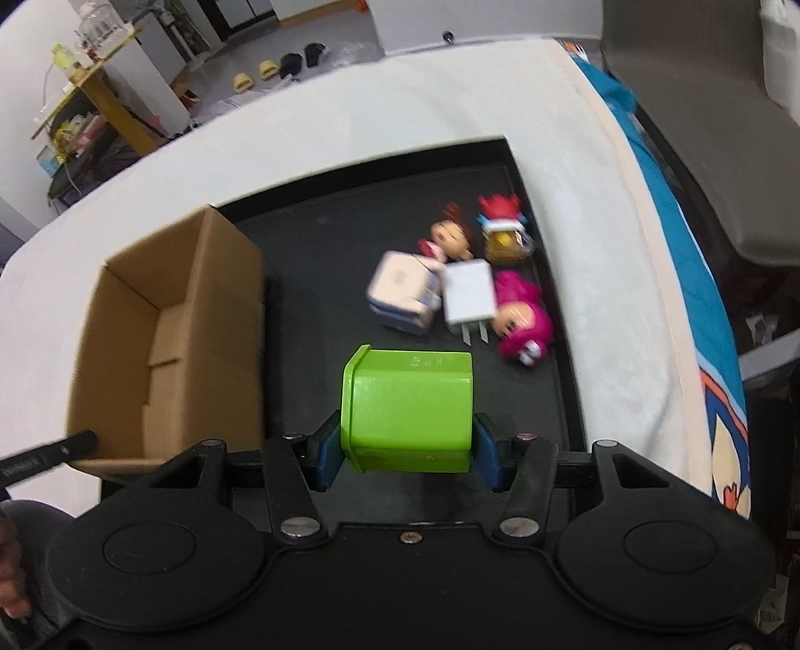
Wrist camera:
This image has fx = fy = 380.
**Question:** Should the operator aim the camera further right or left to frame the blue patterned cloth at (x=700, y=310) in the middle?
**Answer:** right

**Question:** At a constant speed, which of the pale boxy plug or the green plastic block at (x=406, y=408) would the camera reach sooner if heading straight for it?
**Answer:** the green plastic block

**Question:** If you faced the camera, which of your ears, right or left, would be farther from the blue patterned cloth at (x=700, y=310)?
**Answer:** right

